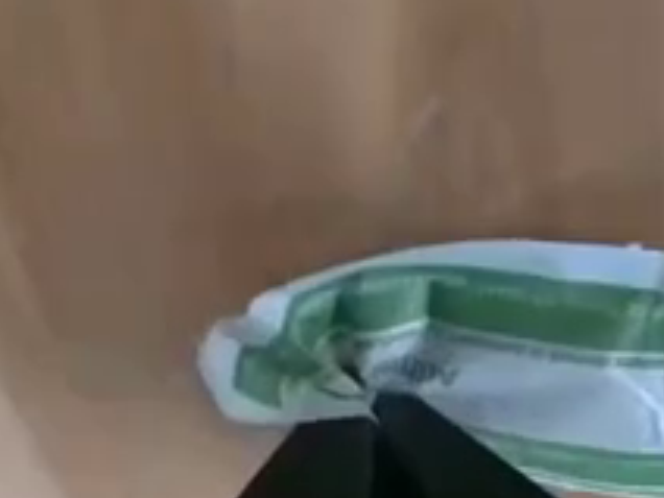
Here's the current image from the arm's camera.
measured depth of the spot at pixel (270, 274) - 3.7in
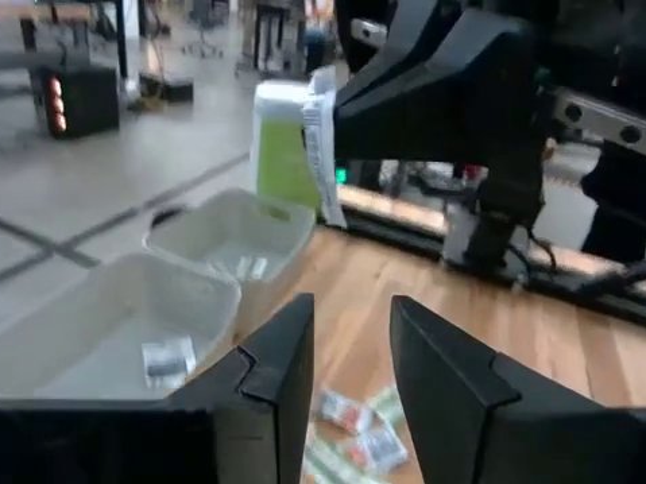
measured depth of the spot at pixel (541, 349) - 20.7in
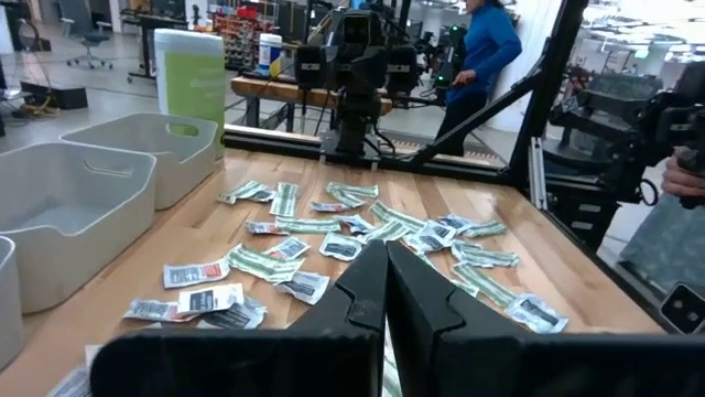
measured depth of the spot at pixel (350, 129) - 28.7in
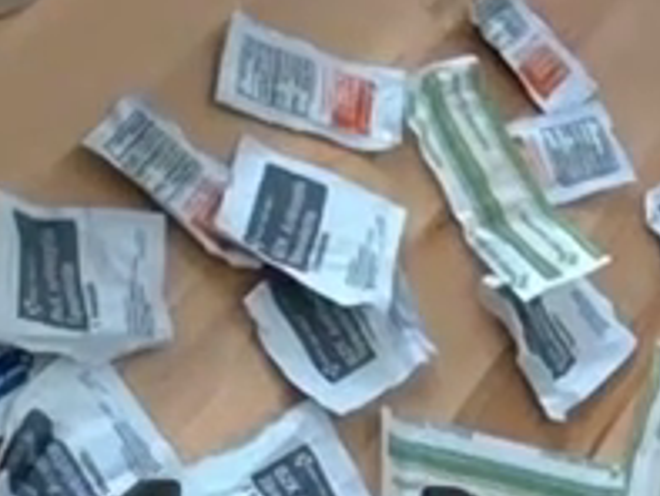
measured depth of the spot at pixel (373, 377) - 12.4in
